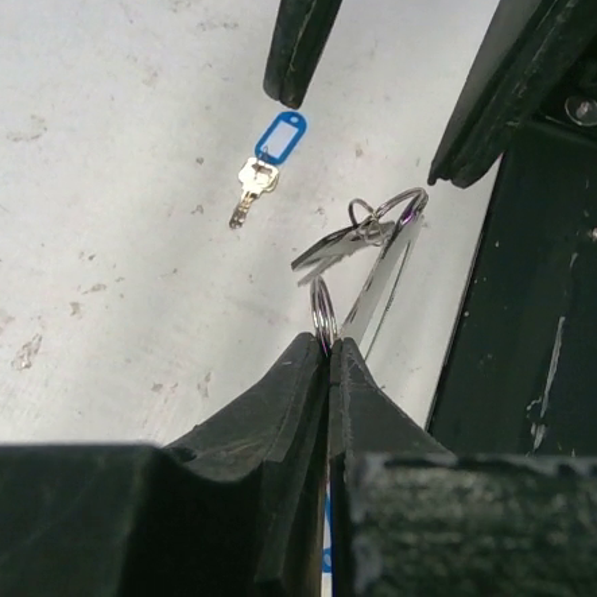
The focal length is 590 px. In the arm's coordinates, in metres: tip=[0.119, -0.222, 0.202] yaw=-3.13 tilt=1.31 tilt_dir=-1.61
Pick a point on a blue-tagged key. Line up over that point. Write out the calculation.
Blue-tagged key: pixel (278, 142)
Spot straight below the gripper: (282, 452)
Gap right in the picture ≈ -0.015 m
Gap up in the picture ≈ 0.205 m
Picture right, in the arm's axes = (cos(yaw), sin(yaw)) = (cos(-3.13), sin(-3.13)) = (-1.000, -0.012)
Picture up, in the arm's axes = (-sin(yaw), cos(yaw)) = (0.012, -1.000)
Move = gap right × picture right + gap up × picture up = -0.015 × (-1.000, -0.012) + 0.205 × (0.012, -1.000) = (0.017, -0.205) m
Target = tip + move = (0.119, -0.222) + (0.017, -0.205) = (0.136, -0.427) m
Distance to move = √(0.017² + (-0.205)²) = 0.206 m
Lined up before the move (within 0.02 m)? 0.206 ≥ 0.02, so no
